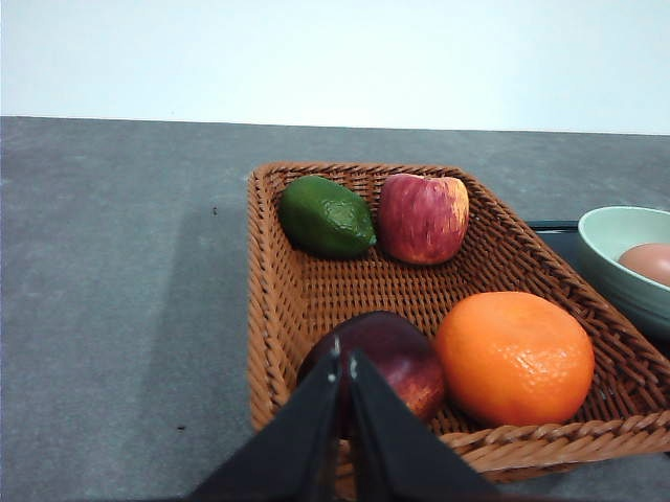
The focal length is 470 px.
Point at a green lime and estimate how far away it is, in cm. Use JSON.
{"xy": [327, 215], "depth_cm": 35.2}
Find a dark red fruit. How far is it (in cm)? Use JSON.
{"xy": [382, 357], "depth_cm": 20.7}
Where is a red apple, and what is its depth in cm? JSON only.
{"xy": [422, 215], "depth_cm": 34.3}
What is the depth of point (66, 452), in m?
0.231
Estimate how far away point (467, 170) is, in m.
0.613
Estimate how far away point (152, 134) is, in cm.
62.6
